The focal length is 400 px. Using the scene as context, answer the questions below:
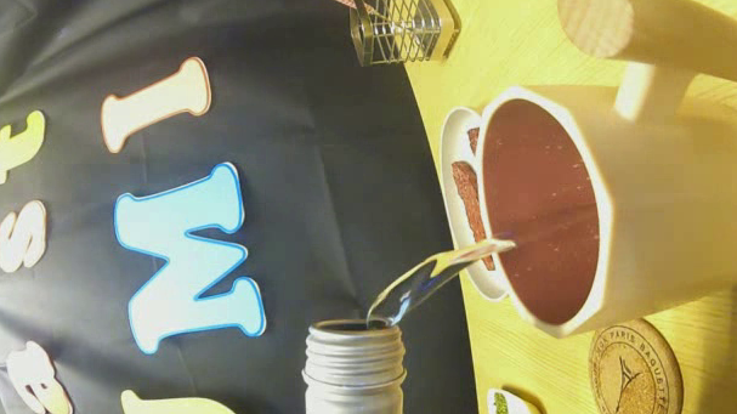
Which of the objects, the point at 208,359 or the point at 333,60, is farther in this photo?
the point at 333,60

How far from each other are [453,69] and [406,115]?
0.253m

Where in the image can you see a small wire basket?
[400, 27]

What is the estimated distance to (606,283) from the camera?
6.7 cm

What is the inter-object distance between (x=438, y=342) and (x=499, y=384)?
0.217 m

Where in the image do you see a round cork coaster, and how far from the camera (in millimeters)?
(636,383), 164 millimeters

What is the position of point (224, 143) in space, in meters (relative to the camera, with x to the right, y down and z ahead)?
(-0.261, -0.146, 0.704)

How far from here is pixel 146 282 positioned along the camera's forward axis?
0.656 meters

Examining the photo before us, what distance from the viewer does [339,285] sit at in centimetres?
63.7

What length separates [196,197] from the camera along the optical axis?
68.3 cm

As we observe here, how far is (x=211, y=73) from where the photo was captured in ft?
2.434

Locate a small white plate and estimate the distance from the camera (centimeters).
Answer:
(452, 151), 44.2 centimeters

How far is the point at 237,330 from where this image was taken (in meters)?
0.628

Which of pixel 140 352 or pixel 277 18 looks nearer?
pixel 140 352

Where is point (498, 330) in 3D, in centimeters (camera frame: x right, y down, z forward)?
(14.4, 14.8, 39.9)

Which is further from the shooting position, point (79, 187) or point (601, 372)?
point (79, 187)

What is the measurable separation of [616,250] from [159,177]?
2.557 feet

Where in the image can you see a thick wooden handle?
(678, 35)

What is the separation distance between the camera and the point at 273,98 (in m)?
0.718

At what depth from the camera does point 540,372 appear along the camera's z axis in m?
0.296

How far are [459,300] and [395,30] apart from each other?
1.552 feet

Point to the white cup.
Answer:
(665, 205)
